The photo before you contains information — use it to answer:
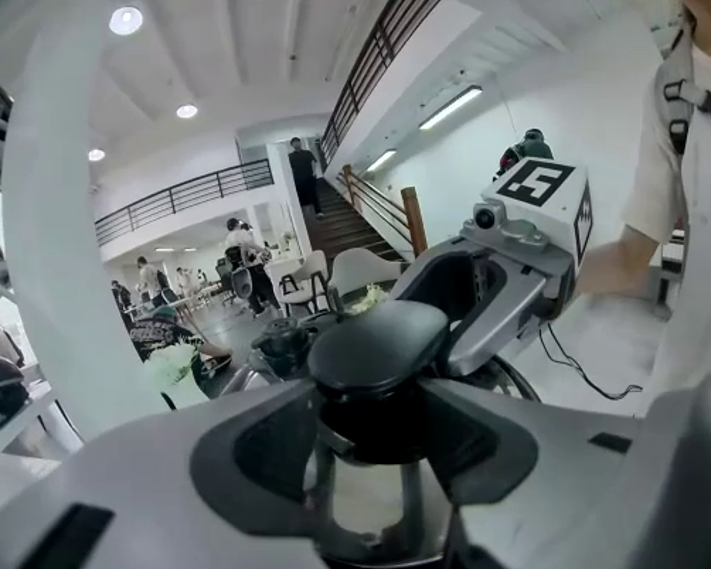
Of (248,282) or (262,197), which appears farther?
(262,197)

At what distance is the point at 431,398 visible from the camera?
3.12 inches

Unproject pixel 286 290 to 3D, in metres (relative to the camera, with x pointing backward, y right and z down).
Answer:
(-2.254, -0.740, 0.071)

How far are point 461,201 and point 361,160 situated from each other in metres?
2.506

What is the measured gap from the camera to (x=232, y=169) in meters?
5.018

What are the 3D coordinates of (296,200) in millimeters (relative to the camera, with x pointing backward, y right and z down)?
(-2262, -663, -943)

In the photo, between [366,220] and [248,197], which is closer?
[366,220]

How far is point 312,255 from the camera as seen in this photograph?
7.057ft

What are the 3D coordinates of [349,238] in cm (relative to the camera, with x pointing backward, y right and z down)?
(-380.4, -11.6, -83.3)

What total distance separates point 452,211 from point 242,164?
5.522 metres

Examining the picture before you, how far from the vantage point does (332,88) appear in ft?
16.666

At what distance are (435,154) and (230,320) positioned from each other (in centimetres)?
467.0

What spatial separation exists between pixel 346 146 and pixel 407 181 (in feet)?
4.993

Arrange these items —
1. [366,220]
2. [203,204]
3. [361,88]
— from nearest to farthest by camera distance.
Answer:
1. [361,88]
2. [366,220]
3. [203,204]

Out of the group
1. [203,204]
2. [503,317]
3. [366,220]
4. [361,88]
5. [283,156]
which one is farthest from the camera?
[203,204]

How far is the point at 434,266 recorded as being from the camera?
0.177 m

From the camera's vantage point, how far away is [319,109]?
17.194 ft

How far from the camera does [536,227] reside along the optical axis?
0.130m

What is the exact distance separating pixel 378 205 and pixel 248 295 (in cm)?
263.4

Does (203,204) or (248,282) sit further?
(203,204)

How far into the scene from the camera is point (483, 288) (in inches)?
6.53

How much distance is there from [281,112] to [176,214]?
13.435 ft

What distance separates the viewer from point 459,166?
9.843 ft
